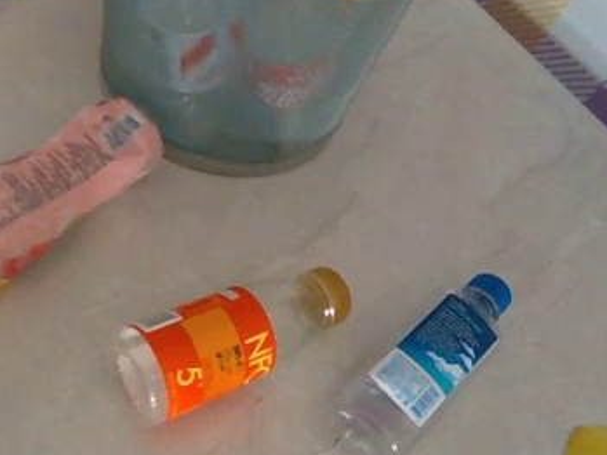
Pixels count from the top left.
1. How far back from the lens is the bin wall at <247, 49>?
Its depth is about 17 inches.
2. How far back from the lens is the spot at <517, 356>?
Its depth is about 20 inches.
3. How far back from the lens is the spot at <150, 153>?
Its depth is about 18 inches.
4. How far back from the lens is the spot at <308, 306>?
Its depth is about 18 inches.
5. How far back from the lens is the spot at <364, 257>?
Its depth is about 21 inches.
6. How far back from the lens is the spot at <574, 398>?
Its depth is about 20 inches.
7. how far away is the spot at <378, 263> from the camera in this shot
Roughly 21 inches from the viewpoint.
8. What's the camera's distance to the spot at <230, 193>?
Its depth is about 21 inches.
